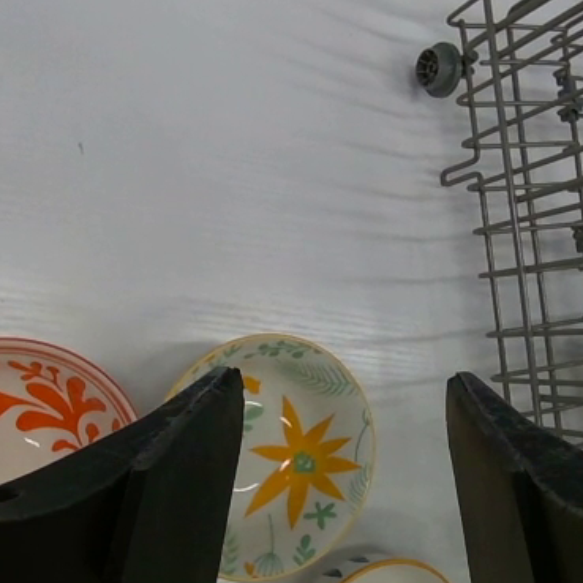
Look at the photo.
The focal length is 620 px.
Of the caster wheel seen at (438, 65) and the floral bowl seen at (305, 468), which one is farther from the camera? the caster wheel
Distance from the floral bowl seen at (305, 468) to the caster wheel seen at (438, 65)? 274 mm
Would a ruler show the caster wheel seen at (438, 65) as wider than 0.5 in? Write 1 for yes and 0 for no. 1
